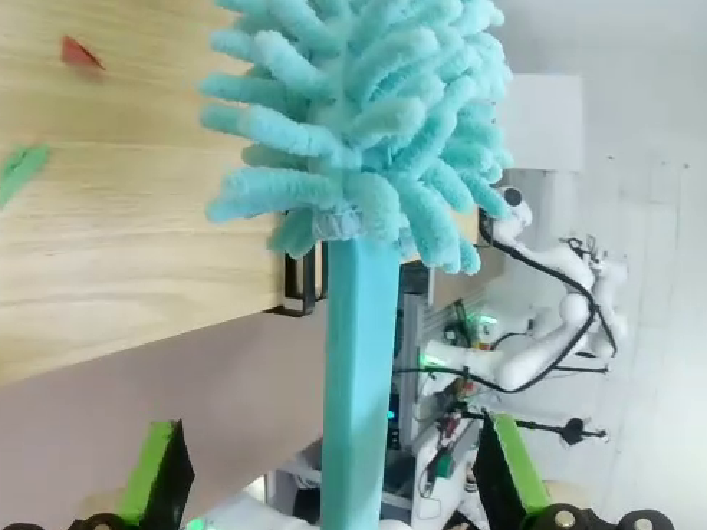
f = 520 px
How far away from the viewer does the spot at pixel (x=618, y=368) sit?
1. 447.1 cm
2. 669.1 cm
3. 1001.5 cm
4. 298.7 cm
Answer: 4.
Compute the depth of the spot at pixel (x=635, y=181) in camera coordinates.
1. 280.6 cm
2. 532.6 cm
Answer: 1.
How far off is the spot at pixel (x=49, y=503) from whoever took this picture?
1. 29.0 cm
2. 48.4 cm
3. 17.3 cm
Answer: 2.
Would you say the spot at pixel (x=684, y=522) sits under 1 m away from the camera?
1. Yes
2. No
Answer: 2.
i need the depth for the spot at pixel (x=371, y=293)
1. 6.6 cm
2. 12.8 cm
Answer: 2.
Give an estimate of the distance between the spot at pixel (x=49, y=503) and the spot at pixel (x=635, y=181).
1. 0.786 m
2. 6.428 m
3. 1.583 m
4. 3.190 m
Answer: 4.
